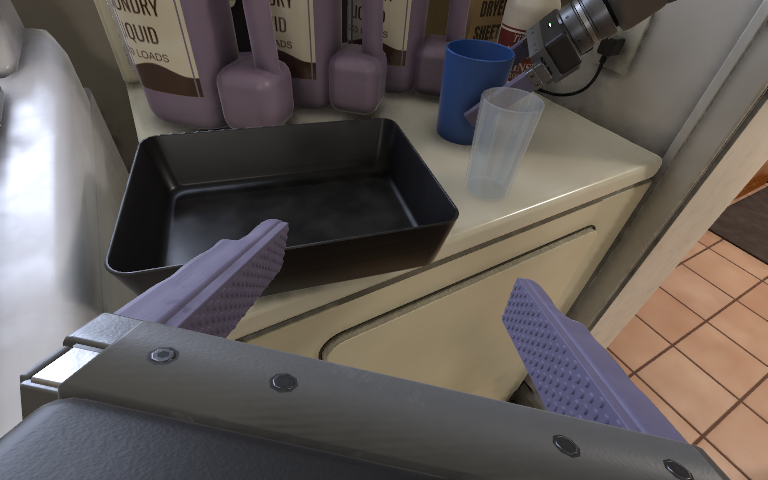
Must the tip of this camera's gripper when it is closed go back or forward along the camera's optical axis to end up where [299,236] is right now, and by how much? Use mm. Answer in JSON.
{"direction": "forward", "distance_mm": 239}

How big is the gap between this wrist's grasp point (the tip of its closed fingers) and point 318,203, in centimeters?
30.3

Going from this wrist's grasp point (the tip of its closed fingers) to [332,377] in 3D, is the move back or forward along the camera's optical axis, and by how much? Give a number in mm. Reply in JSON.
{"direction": "back", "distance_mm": 116}

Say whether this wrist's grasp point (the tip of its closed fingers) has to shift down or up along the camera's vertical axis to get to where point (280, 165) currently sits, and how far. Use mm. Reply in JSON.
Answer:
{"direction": "up", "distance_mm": 112}

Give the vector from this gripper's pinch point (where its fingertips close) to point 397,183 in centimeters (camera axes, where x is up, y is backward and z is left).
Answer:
(8.9, -31.3, -1.1)

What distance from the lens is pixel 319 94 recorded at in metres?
0.641

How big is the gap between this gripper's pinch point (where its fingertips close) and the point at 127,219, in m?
0.285

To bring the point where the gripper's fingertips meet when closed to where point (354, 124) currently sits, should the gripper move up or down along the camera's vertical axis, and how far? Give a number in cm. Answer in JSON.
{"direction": "up", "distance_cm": 16.6}

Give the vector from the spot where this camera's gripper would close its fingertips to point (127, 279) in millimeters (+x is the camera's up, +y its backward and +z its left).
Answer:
(-14, -103, 200)

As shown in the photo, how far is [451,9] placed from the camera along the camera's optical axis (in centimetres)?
65.5

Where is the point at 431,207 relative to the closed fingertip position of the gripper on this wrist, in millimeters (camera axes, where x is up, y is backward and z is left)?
(51, -230, -45)

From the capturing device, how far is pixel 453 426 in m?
0.065

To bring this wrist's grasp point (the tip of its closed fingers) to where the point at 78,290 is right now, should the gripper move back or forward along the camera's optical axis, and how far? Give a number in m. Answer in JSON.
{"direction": "forward", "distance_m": 0.126}

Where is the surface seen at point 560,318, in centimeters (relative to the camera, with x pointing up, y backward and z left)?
(-3.0, -14.5, -6.7)

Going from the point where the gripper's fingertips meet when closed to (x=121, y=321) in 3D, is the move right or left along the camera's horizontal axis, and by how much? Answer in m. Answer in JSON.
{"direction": "left", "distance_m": 0.065}

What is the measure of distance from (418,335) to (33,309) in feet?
1.343

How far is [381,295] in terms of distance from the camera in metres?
0.446

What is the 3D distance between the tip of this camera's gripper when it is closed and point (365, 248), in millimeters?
163

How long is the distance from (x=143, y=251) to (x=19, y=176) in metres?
0.153

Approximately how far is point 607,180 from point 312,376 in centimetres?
61.6
